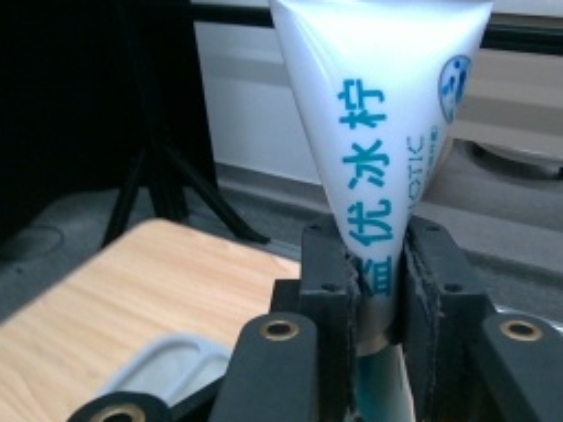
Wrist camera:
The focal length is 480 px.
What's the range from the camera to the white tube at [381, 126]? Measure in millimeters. Roughly 79 mm.
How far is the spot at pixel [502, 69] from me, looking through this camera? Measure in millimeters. About 1192 mm.
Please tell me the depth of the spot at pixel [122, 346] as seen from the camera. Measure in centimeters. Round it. Around 46 cm.
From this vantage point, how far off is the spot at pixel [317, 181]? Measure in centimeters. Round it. I'd say 167 cm.
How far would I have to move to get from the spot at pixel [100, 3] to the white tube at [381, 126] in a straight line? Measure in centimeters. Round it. Roughly 140 cm in a straight line.
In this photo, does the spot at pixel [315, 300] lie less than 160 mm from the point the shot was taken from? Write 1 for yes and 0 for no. 1
